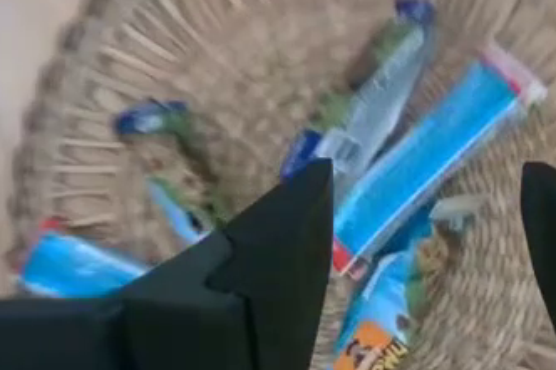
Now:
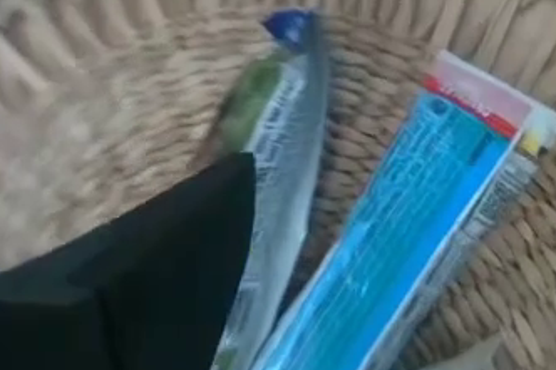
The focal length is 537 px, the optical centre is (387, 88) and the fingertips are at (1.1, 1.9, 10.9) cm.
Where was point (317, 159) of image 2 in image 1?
[412, 83]
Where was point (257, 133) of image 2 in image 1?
[388, 63]
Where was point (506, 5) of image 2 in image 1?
[531, 24]
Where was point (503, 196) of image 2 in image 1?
[506, 125]
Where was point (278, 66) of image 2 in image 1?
[408, 31]
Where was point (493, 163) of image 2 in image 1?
[505, 106]
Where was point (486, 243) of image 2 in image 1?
[491, 147]
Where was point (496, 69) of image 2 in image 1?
[519, 57]
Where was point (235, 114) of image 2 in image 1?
[377, 49]
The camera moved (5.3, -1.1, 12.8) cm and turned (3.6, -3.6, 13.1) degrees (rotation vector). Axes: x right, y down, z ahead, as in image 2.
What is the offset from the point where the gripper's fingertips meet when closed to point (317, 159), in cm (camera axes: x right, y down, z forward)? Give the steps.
Match in image 1: (412, 83)
Lens distortion: small
Without the rotation = (412, 83) rotated by (-3.6, 3.6, -13.1) degrees = (448, 107)
Shift in x = 448 - 317 = 131 px
Pixels from centre = 448 - 387 = 61 px
Depth = (focal length · move right - pixels from centre · move ahead) / shift = (537 · 5.3 - 61 · 12.8) / 131 = (2846.1 - 780.8) / 131 = 2065.3 / 131 = 15.8 cm
Right of the camera = (x - centre x) · depth / focal length = (317 - 387) · 15.8 / 537 = -2.1 cm
Down from the camera = (y - centre y) · depth / focal length = (159 - 88) · 15.8 / 537 = 2.1 cm
Offset = (right, down, depth) - fingertips = (-2.1, 2.1, 15.8) - (1.1, 1.9, 10.9) = (-3.2, 0.2, 4.9) cm
Between the fingers? no
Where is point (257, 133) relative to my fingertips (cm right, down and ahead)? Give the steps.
Match in image 1: (388, 63)
Lens distortion: small
Without the rotation = (388, 63) rotated by (-3.6, 3.6, -13.1) degrees = (420, 93)
Shift in x = 420 - 257 = 163 px
Pixels from centre = 420 - 387 = 33 px
Depth = (focal length · move right - pixels from centre · move ahead) / shift = (537 · 5.3 - 33 · 12.8) / 163 = (2846.1 - 422.4) / 163 = 2423.7 / 163 = 14.9 cm
Right of the camera = (x - centre x) · depth / focal length = (257 - 387) · 14.9 / 537 = -3.6 cm
Down from the camera = (y - centre y) · depth / focal length = (133 - 88) · 14.9 / 537 = 1.2 cm
Offset = (right, down, depth) - fingertips = (-3.6, 1.2, 14.9) - (1.1, 1.9, 10.9) = (-4.7, -0.7, 4.0) cm
Between the fingers? no
